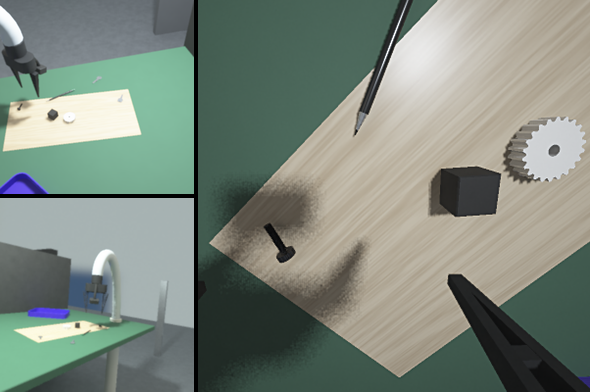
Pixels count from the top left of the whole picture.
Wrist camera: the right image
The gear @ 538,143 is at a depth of 16 cm.
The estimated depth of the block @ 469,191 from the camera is 15 cm.
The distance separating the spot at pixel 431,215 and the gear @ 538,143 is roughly 9 cm.
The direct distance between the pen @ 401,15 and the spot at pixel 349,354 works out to 29 cm.
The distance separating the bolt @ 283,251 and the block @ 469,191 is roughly 14 cm.
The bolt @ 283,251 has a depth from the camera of 15 cm.
